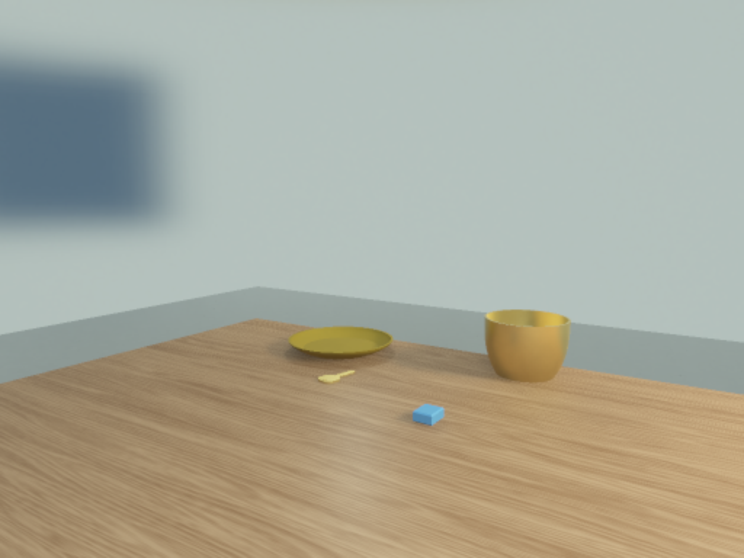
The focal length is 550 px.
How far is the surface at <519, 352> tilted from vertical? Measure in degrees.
around 8 degrees

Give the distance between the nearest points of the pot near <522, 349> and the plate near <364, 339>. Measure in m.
around 0.141 meters

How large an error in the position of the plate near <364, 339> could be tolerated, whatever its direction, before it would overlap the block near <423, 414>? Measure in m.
around 0.189 meters

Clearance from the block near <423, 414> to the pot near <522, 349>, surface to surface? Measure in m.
around 0.145 meters

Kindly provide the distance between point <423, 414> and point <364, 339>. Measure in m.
around 0.328 meters

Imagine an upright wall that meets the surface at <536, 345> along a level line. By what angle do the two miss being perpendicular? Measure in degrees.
around 86 degrees

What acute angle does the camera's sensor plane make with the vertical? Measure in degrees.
around 8 degrees

